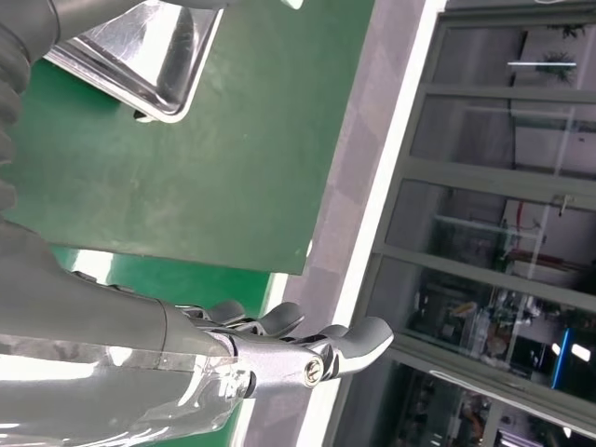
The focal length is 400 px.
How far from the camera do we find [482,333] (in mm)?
2342

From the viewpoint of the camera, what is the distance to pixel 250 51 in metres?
0.459

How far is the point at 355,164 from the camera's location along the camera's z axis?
7.244 feet

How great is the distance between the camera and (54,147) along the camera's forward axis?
0.304 m

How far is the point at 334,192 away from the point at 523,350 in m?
1.374

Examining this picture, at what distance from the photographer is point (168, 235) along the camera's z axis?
1.360ft

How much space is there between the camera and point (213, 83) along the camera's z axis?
42.4 centimetres

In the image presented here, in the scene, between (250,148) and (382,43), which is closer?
(250,148)

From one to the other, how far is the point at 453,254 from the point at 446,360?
2.072 feet

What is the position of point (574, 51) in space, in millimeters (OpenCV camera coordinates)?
(1629, -1015, 2400)

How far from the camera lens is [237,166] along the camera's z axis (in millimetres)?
479

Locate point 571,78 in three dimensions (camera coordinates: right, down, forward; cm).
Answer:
(160.4, -85.1, 238.5)

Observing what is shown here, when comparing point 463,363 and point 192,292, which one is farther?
point 463,363

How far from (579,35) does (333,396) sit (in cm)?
255.4

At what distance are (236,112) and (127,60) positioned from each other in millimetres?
213

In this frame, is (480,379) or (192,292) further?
(480,379)

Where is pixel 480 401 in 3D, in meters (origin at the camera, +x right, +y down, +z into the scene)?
(1.014, 0.990, 2.227)

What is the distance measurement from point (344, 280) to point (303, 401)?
71.4 cm

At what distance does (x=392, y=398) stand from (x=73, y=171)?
8.304 ft

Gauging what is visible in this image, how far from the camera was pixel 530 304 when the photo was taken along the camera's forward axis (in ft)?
7.396

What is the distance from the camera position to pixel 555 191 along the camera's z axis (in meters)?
2.253
